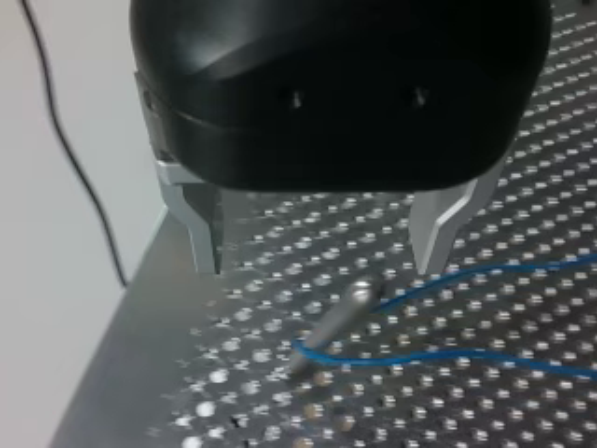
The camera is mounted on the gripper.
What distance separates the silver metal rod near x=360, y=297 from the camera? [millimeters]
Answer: about 211 mm
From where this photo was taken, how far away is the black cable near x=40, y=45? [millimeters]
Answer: about 399 mm
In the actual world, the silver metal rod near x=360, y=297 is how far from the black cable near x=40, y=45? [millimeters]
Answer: about 315 mm
